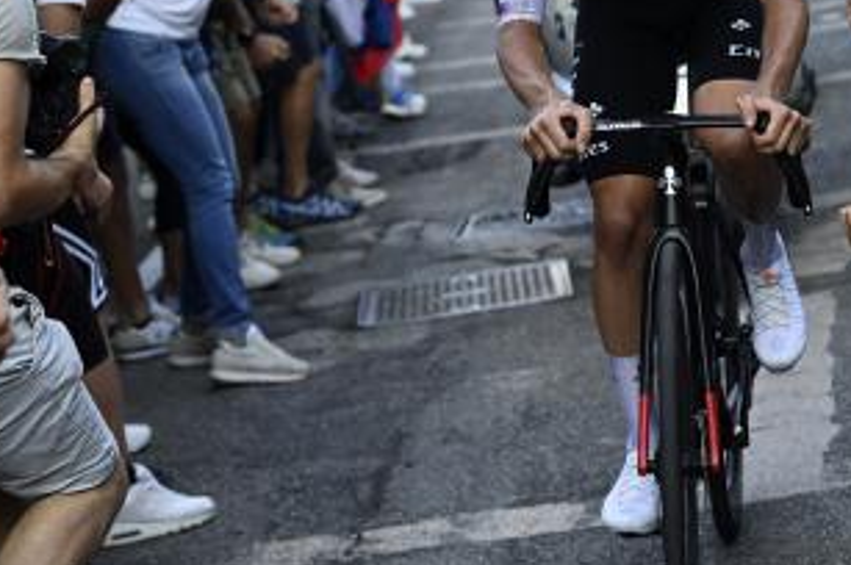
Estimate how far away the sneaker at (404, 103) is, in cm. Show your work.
Edges: (380, 104), (428, 104)
Real size across the line of sight: about 27.5 cm
Size in the image = 428 - 380 = 48 px
Focal length: about 2680 px
Distance from the camera = focal length * real size / size in the image = 2680 * 27.5 / 48 = 1535.4 cm
